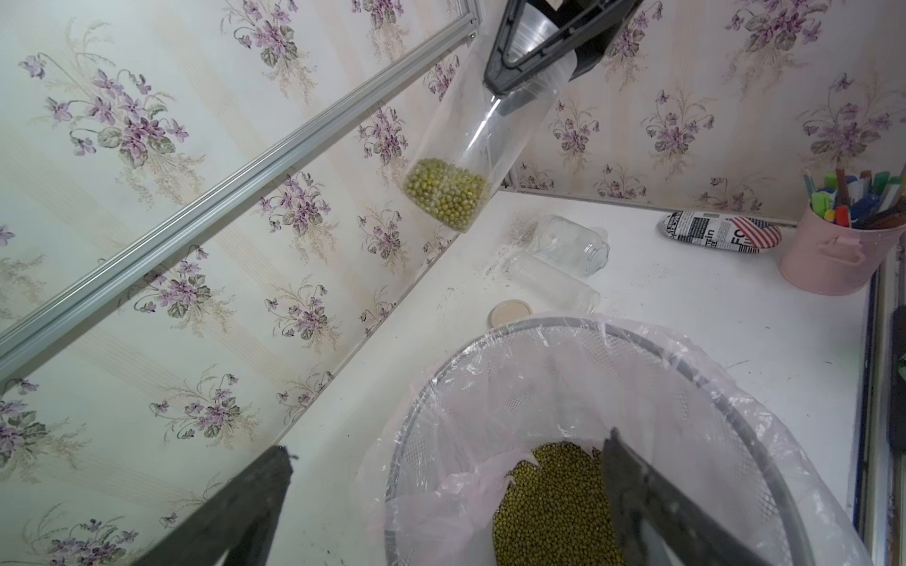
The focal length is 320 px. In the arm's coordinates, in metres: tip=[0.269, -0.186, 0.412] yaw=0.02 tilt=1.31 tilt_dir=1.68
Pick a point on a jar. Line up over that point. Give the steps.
Jar: at (471, 146)
Spot straight below the gripper: below the picture
Offset right in the picture ≈ 0.022 m
Offset up in the picture ≈ 0.175 m
Picture right, in the arm's axes = (cos(yaw), sin(yaw)) = (cos(0.02), sin(0.02)) = (1.000, 0.020)
Picture up, in the arm's axes = (-sin(yaw), cos(yaw)) = (-0.020, 1.000)
Move = offset right * picture right + offset up * picture up = 0.022 * (1.000, 0.020) + 0.175 * (-0.020, 1.000) = (0.018, 0.175) m
Target = tip + move = (0.269, -0.186) + (0.018, 0.175) = (0.287, -0.011) m
Distance to move = sqrt(0.018^2 + 0.175^2) = 0.176 m
Lined up already (within 0.02 m)? 0.176 >= 0.02, so no
